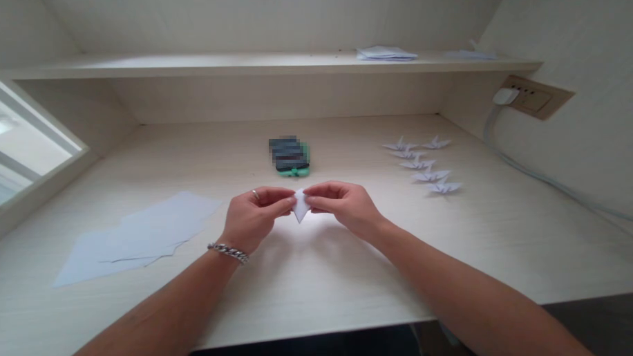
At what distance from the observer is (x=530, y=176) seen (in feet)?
1.516

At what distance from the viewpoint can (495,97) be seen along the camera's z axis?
50.8cm

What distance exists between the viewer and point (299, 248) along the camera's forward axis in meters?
0.337

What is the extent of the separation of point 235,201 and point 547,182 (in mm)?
598

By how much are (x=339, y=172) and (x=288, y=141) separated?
0.175 m

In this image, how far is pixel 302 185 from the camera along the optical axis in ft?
1.451

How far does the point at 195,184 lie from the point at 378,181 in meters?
0.380

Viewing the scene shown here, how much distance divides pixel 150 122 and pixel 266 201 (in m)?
0.608

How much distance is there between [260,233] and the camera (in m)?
0.274

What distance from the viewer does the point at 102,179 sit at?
1.495 ft

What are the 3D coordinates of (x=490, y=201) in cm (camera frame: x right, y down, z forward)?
(31.7, 5.7, 40.5)

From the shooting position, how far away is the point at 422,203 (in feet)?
1.354

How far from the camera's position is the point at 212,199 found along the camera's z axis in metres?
0.410

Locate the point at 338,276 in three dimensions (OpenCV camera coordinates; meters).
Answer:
(0.029, 0.175, 0.303)

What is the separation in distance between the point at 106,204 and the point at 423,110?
92.2 cm

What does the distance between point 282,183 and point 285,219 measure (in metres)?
0.108

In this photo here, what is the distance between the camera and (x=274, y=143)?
0.535 m

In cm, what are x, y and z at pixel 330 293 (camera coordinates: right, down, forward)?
(1.8, 19.1, 28.3)
